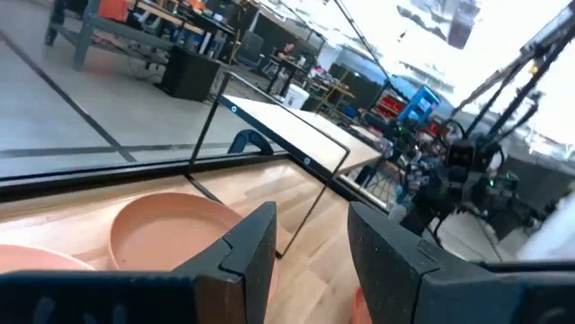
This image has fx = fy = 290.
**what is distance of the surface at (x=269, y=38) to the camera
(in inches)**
The camera is 167.2 inches from the surface at (x=269, y=38).

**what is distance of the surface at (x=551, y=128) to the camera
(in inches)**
The camera is 110.8 inches from the surface at (x=551, y=128).

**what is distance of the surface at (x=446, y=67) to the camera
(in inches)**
The camera is 137.2 inches from the surface at (x=446, y=67).

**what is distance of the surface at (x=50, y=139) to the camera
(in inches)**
The camera is 70.4 inches from the surface at (x=50, y=139).

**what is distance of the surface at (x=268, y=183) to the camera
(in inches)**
The camera is 23.9 inches from the surface at (x=268, y=183).

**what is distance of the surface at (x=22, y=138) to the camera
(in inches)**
The camera is 65.9 inches from the surface at (x=22, y=138).

